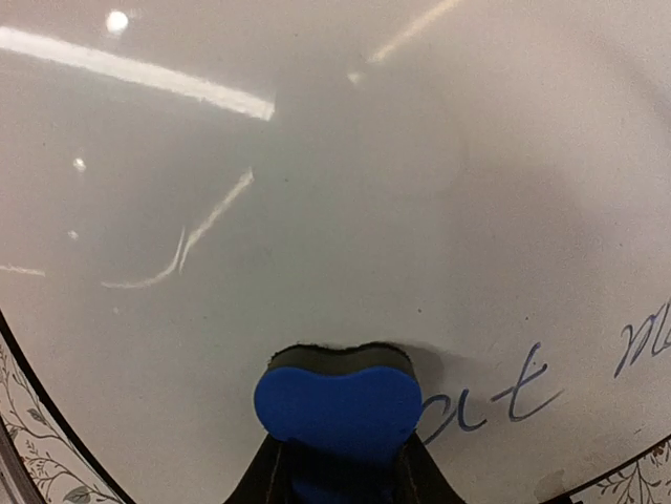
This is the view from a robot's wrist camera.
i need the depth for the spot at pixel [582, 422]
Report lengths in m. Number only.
0.113
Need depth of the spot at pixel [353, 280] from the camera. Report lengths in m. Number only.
0.087
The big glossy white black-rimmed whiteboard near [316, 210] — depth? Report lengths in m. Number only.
0.081
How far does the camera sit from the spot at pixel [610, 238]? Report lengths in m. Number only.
0.088
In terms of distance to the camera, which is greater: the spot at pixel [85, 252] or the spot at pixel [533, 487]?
spot at pixel [533, 487]
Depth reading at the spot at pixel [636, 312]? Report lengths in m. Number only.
0.097
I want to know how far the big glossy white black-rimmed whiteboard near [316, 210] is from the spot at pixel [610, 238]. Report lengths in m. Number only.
0.089
